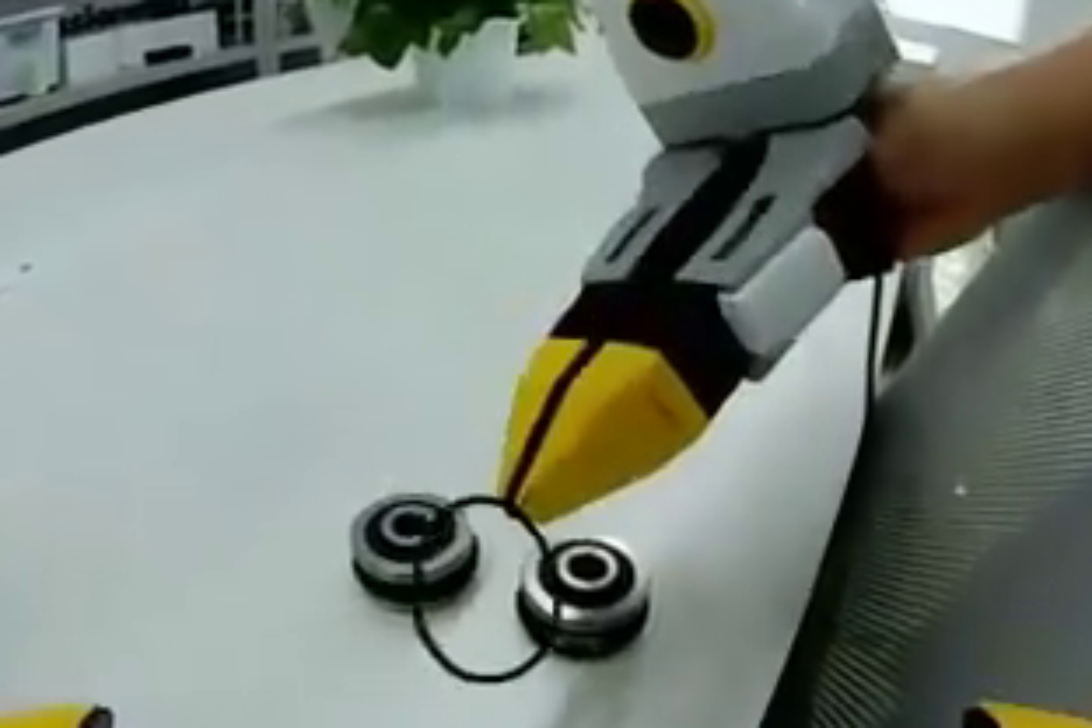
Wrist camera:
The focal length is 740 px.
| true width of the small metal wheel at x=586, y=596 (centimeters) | 4.0 |
